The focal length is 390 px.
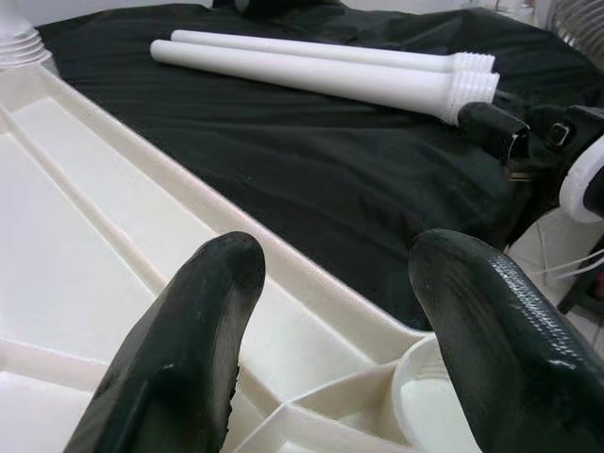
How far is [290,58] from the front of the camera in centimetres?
40.6

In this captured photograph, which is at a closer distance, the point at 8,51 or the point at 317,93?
the point at 8,51

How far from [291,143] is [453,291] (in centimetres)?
29.0

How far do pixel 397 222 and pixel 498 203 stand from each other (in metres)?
0.086

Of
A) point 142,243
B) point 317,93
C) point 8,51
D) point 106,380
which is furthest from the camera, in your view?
point 317,93

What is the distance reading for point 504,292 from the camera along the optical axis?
65 millimetres

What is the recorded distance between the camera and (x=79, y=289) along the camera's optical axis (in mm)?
188

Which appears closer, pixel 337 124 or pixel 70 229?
pixel 70 229

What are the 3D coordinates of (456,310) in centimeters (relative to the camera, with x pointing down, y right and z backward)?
(1.7, 3.0, -7.7)

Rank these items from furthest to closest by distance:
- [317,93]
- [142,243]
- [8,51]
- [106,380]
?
[317,93] → [8,51] → [142,243] → [106,380]

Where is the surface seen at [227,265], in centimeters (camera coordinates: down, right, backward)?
(0.8, -1.6, -8.0)

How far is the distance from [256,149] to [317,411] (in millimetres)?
249

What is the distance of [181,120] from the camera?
1.279ft

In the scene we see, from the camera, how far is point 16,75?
30.8 cm

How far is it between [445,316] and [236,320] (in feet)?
0.147

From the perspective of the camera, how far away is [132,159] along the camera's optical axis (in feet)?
0.878

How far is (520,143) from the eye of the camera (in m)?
0.239

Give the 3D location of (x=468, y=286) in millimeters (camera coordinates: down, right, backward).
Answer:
(11, 31, -72)

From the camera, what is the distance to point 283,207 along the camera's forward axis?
278mm

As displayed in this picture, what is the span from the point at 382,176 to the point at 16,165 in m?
0.269

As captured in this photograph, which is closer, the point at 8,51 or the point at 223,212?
the point at 223,212

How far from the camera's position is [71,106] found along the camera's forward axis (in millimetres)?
316

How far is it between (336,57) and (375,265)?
25.4 centimetres
